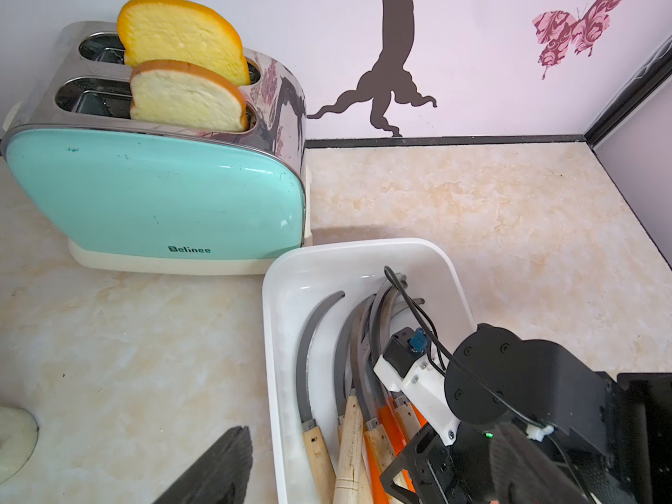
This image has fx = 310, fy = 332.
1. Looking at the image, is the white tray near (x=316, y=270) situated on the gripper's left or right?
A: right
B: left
B
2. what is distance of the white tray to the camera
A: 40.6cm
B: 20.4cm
A
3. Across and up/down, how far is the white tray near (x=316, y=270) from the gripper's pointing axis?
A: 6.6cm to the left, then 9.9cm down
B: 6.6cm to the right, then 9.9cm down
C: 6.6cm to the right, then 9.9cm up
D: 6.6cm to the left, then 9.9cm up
A
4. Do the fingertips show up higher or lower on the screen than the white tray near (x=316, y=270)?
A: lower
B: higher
A
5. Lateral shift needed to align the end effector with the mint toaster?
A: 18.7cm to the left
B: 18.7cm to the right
A
